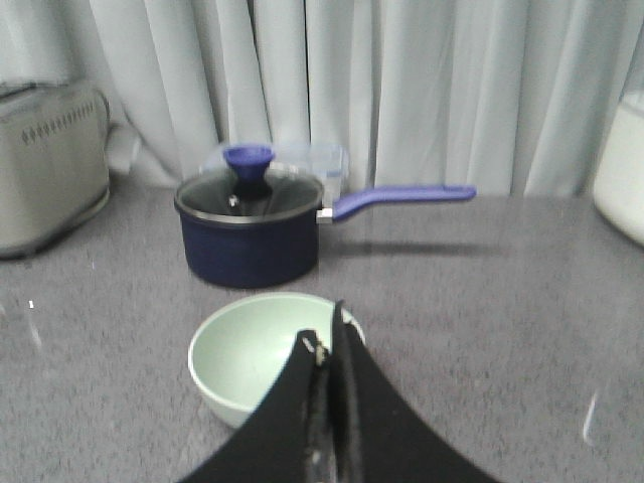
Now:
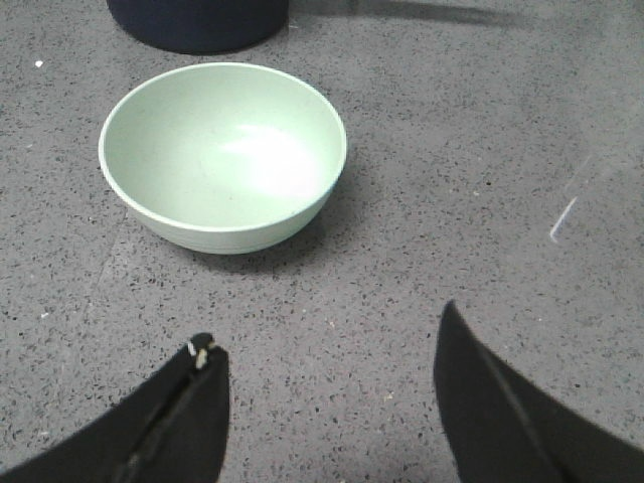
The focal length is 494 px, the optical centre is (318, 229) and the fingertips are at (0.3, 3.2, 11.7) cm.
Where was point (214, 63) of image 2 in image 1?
[268, 294]
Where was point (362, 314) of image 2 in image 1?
out of view
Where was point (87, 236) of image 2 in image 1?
[168, 430]
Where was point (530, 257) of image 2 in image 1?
[528, 433]
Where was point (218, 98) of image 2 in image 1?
[270, 318]
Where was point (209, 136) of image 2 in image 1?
[262, 348]
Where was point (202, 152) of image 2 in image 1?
[257, 360]
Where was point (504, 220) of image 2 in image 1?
[503, 405]
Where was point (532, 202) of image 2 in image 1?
[525, 389]
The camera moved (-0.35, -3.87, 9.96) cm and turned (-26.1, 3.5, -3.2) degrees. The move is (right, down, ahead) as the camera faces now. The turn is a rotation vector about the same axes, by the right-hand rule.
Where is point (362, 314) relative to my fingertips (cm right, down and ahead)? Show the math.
Match in image 1: out of view, so can't triangulate
Depth ≈ 27.6 cm
Right of the camera = (x - centre x) × depth / focal length = (362 - 318) × 27.6 / 494 = 2.5 cm
Down from the camera = (y - centre y) × depth / focal length = (314 - 229) × 27.6 / 494 = 4.7 cm
From the fingertips = (right, down, depth) - fingertips = (2.5, 4.7, 27.6) - (0.3, 3.2, 11.7) = (2.2, 1.5, 15.9) cm
Between the fingers? no
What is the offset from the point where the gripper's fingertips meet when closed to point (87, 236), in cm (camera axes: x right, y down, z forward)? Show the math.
Match in image 1: (168, 430)
Lens distortion: small
With the camera's turn undone = (168, 430) rotated by (26.1, -3.5, 3.2) degrees = (141, 187)
Shift in x = 141 - 87 = 54 px
Pixels from centre = 141 - 318 = -177 px
Depth = (focal length × move right - pixels from centre × move ahead) / shift = (494 × (-0.35) - (-177) × 9.96) / 54 = (-172.9 - (-1762.92)) / 54 = 1590.02 / 54 = 29.4 cm
Right of the camera = (x - centre x) × depth / focal length = (87 - 318) × 29.4 / 494 = -13.7 cm
Down from the camera = (y - centre y) × depth / focal length = (236 - 229) × 29.4 / 494 = 0.4 cm
From the fingertips = (right, down, depth) - fingertips = (-13.7, 0.4, 29.4) - (0.3, 3.2, 11.7) = (-14.0, -2.8, 17.7) cm
Between the fingers? no
